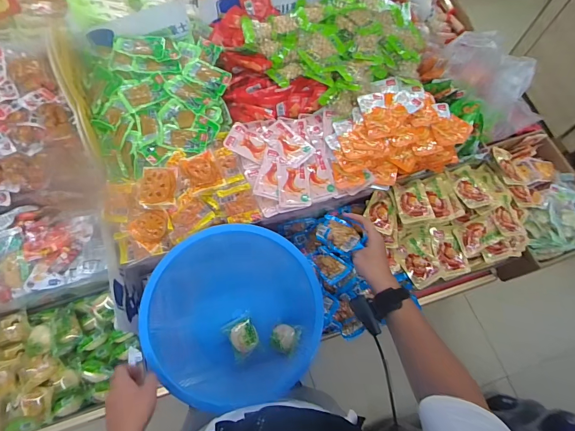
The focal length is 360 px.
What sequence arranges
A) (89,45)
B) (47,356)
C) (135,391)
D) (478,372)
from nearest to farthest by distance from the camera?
1. (135,391)
2. (47,356)
3. (89,45)
4. (478,372)

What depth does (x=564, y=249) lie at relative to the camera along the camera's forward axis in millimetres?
868

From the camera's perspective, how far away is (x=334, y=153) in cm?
83.1

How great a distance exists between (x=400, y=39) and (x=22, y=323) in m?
1.08

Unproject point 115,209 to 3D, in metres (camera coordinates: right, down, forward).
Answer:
(-0.358, -0.013, 0.742)

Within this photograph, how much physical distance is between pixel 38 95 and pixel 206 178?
394mm

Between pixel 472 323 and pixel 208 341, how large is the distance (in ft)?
4.01

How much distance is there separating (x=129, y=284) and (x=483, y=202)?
0.83m

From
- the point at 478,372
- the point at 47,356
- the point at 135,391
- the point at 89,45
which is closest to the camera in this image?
the point at 135,391

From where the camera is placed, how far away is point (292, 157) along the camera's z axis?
826 millimetres

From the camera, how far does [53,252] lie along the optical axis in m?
0.77

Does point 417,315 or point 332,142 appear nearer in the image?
point 417,315

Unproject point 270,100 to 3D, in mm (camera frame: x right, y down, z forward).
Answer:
(-41, -279, 863)

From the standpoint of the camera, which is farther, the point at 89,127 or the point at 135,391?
the point at 89,127

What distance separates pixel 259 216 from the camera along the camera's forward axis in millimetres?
797

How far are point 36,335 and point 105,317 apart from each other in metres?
0.13

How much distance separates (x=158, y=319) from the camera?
77.3 cm

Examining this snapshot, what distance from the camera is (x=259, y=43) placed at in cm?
86.5

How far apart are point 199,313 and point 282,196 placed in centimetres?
31.7

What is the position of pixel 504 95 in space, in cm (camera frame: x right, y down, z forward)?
(58.6, -32.6, 96.5)

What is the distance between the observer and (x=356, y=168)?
31.92 inches

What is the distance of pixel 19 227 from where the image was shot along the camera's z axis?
78.8 centimetres

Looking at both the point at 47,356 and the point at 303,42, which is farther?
the point at 303,42
